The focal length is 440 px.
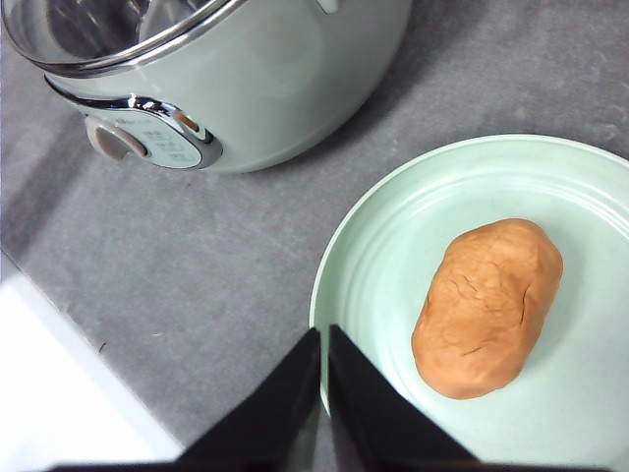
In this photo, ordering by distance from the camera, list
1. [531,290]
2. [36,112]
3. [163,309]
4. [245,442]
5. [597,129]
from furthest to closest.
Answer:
[36,112] → [163,309] → [597,129] → [531,290] → [245,442]

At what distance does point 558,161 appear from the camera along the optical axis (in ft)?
0.79

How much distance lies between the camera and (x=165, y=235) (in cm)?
35.3

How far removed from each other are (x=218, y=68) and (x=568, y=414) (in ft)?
0.79

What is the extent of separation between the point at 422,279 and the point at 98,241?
27.6 cm

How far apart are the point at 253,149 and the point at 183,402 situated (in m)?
0.18

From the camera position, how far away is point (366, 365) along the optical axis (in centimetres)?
10.1

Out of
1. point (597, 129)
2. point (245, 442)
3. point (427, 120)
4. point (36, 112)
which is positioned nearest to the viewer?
point (245, 442)

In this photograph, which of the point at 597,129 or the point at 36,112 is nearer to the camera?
the point at 597,129

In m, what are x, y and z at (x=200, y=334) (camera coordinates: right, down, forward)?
(-0.086, 0.070, 0.313)

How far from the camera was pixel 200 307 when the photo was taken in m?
0.32

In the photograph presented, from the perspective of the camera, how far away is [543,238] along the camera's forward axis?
20.5cm

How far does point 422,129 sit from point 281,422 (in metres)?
0.25

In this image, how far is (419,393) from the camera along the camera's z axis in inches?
9.59

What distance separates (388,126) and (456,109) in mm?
45

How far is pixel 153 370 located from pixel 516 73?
12.43 inches

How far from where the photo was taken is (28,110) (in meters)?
0.48

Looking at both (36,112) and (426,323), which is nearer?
(426,323)

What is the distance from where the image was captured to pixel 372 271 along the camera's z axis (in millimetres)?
271

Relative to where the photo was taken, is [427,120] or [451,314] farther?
[427,120]

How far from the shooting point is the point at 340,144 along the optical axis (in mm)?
317

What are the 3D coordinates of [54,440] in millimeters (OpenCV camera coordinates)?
(-201, 154, 333)

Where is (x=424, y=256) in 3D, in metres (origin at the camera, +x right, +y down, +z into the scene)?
(0.060, 0.013, 0.265)
